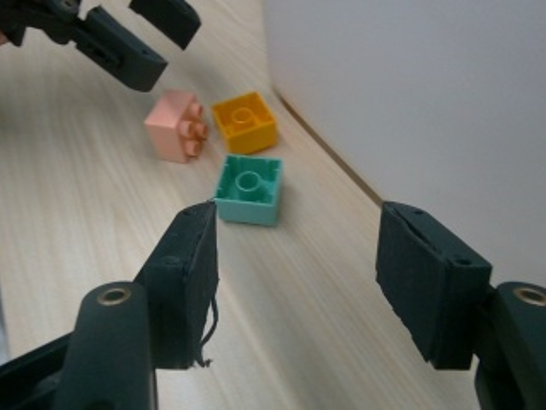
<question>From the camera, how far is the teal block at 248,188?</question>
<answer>203 mm</answer>
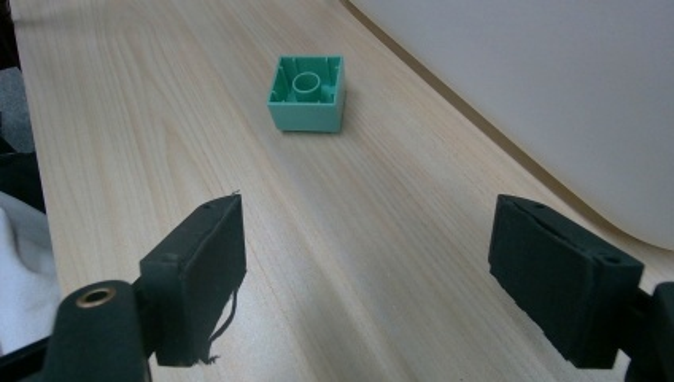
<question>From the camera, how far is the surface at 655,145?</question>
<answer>97 mm</answer>
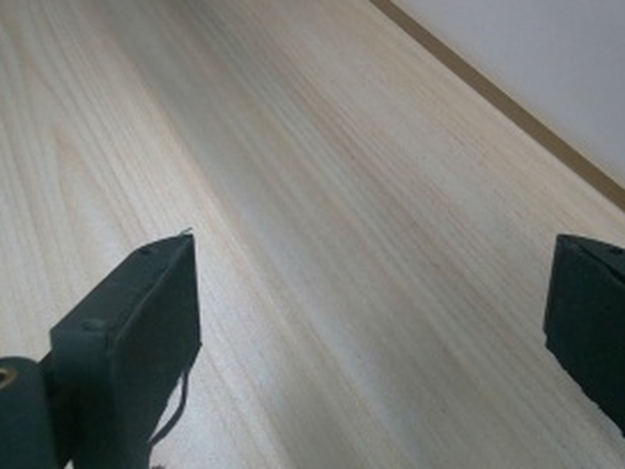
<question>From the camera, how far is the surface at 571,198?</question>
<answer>144 mm</answer>
